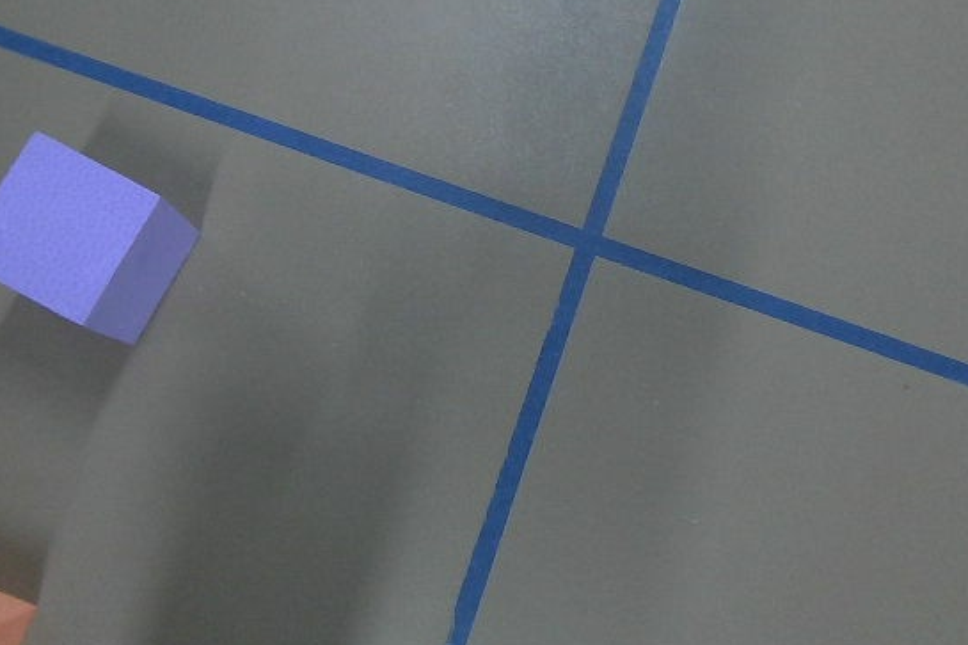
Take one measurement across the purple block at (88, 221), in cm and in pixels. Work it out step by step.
Physical span ≈ 5.9 cm
Edge pixels: (44, 304), (115, 173)
Apparent span = √((115 − 44)² + (304 − 173)²) = 149 px
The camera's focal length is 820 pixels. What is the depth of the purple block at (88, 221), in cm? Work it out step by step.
Distance from the camera = focal length × physical span ÷ apparent span = 820 × 5.9 ÷ 149 = 32.5 cm
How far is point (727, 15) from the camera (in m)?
0.422
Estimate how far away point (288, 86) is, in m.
0.408
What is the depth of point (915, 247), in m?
0.402
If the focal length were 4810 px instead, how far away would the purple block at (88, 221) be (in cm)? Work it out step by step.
Distance from the camera = focal length × physical span ÷ apparent span = 4810 × 5.9 ÷ 149 = 190.5 cm
